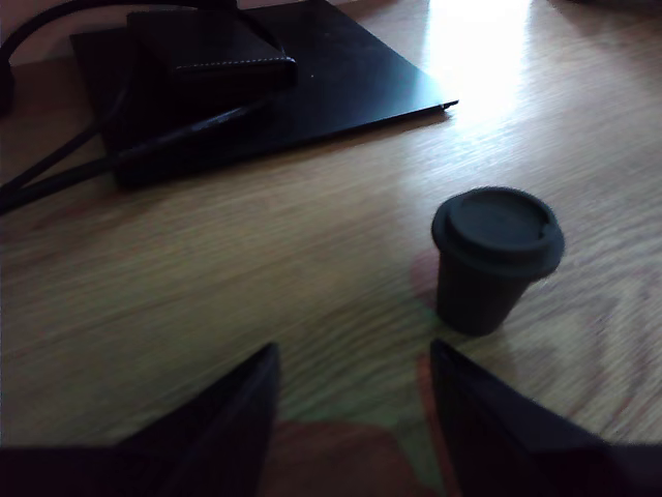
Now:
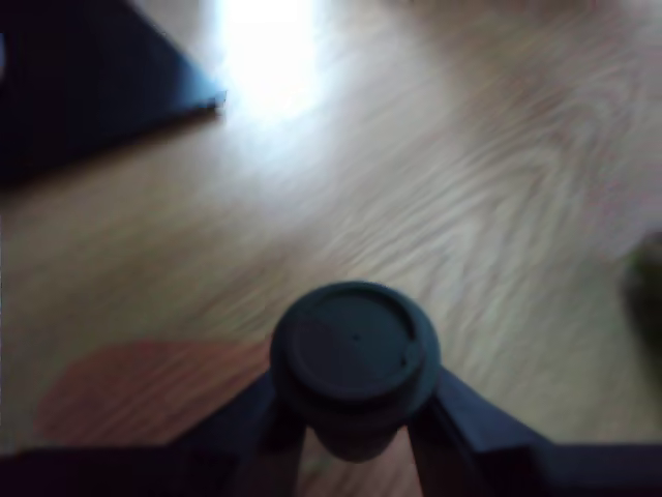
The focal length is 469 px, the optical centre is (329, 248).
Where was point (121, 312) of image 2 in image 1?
[378, 246]
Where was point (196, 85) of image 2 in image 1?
[431, 93]
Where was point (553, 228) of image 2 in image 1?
out of view
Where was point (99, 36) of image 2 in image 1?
[353, 57]
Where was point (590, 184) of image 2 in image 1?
out of view
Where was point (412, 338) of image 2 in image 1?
on the gripper
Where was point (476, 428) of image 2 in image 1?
on the gripper
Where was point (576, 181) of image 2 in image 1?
out of view
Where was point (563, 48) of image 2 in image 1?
out of view
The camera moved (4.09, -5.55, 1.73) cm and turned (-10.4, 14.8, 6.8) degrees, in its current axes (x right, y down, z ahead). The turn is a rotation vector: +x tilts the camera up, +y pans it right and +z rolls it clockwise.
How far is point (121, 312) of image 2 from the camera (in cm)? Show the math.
Match in image 1: (378, 246)
Lens distortion: small
Without the rotation = (378, 246) rotated by (10.4, -14.8, -6.8) degrees = (250, 161)
Disparity in y = 161 - 312 = -151 px
Pixels from centre = 161 - 248 = -87 px
Depth = (focal length · move down - pixels from centre · move ahead) / disparity = (469 · (-5.55) - (-87) · 1.73) / (-151) = (-2602.95 - (-150.51)) / (-151) = -2452.44 / (-151) = 16.2 cm
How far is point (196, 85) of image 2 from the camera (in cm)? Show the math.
Match in image 1: (431, 93)
Lens distortion: small
Without the rotation = (431, 93) rotated by (10.4, -14.8, -6.8) degrees = (286, -10)
Disparity in y = -10 - 85 = -95 px
Pixels from centre = -10 - 248 = -258 px
Depth = (focal length · move down - pixels from centre · move ahead) / disparity = (469 · (-5.55) - (-258) · 1.73) / (-95) = (-2602.95 - (-446.34)) / (-95) = -2156.61 / (-95) = 22.7 cm
